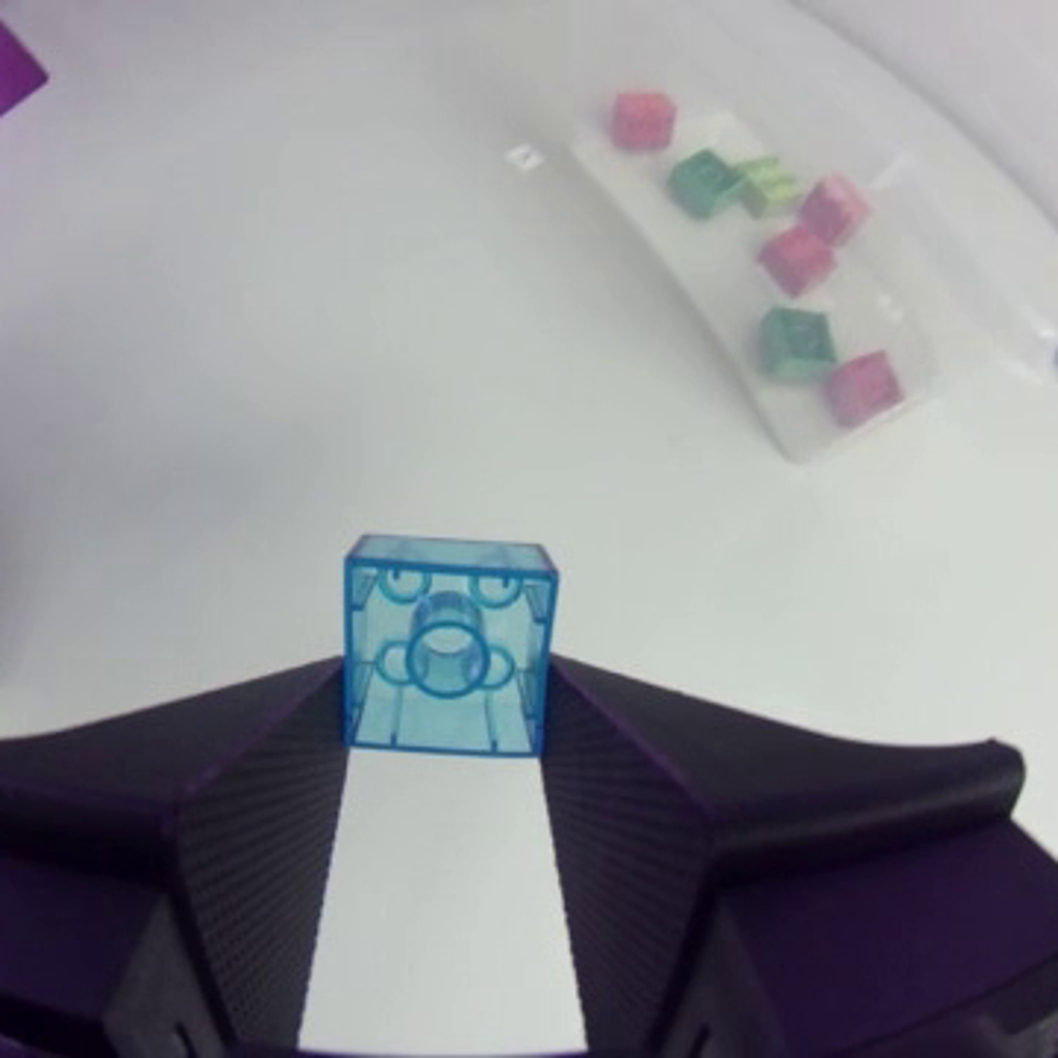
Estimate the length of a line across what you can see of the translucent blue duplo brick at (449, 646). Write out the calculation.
True size: about 3.1 cm
Endpoints: (346, 640), (551, 653)
Apparent size = sqrt((551 - 346)^2 + (653 - 640)^2) = 205 px
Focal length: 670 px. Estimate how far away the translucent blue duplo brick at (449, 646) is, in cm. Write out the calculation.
Depth = focal length * true size / apparent size = 670 * 3.1 / 205 = 10.1 cm
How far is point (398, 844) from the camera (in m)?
0.246
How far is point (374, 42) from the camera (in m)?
0.395
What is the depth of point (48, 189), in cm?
36.4
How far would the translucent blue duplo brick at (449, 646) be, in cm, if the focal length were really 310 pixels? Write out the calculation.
Depth = focal length * true size / apparent size = 310 * 3.1 / 205 = 4.7 cm
